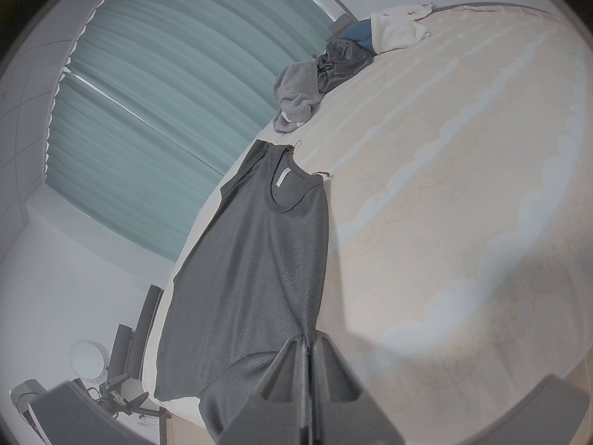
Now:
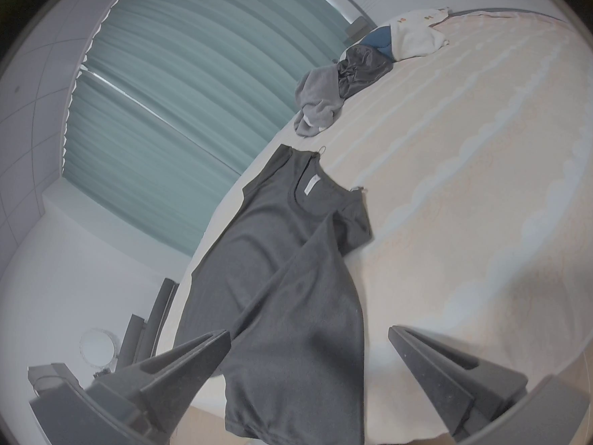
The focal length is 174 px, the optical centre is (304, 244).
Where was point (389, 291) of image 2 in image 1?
[362, 293]
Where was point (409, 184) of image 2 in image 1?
[385, 171]
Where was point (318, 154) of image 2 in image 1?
[291, 147]
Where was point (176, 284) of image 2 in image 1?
[162, 291]
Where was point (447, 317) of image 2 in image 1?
[431, 324]
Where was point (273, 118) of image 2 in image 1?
[255, 118]
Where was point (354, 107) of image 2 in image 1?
[332, 101]
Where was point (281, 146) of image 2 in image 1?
[257, 141]
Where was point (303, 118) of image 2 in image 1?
[282, 114]
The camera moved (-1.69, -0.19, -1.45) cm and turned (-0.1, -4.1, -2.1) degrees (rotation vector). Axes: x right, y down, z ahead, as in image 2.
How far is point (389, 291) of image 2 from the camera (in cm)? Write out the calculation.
In image 1: (362, 293)
Lens distortion: too large to triangulate
Estimated depth: about 10.3 cm
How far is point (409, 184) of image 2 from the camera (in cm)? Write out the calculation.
In image 1: (385, 171)
Lens distortion: too large to triangulate
Estimated depth: about 12.8 cm
